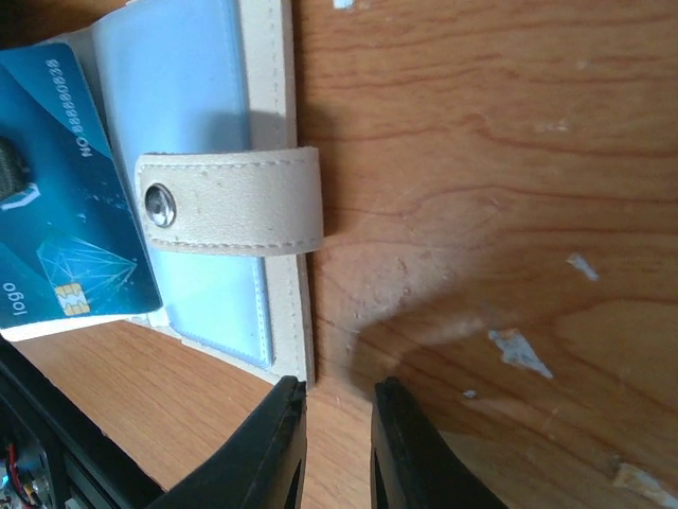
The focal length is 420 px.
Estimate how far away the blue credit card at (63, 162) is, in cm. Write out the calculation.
Real span ≈ 8.2 cm
Opposite edges: (51, 45), (80, 315)
Apparent span = √((80 - 51)² + (315 - 45)²) = 272 px
Distance from the camera = focal length · real span / apparent span = 420 · 8.2 / 272 = 12.7 cm
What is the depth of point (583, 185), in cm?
6.4
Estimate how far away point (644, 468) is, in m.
0.067
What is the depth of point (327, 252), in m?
0.098
